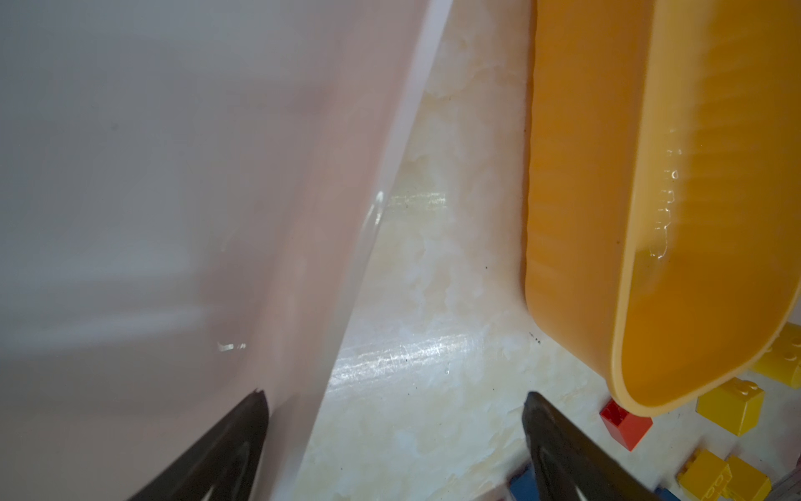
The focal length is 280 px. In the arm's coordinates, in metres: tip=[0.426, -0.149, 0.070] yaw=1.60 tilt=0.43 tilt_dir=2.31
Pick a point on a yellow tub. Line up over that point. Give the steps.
Yellow tub: pixel (663, 249)
Going straight down, the gripper lands at: (358, 331)
Gap right in the image ~ 0.227 m
Gap up in the image ~ 0.025 m
Image right, in the arm's axes = (cos(yaw), sin(yaw)) = (cos(1.60), sin(1.60)) = (-0.029, 1.000)
Image up, in the arm's axes = (-sin(yaw), cos(yaw)) = (-1.000, -0.029)
Move = gap right * image right + gap up * image up = 0.227 * (-0.029, 1.000) + 0.025 * (-1.000, -0.029) = (-0.032, 0.226) m
Target = tip + move = (0.426, -0.149) + (-0.032, 0.226) = (0.394, 0.077) m
Distance to move = sqrt((-0.032)**2 + 0.226**2) = 0.228 m
Lined up before moving (within 0.02 m)? 0.228 >= 0.02, so no
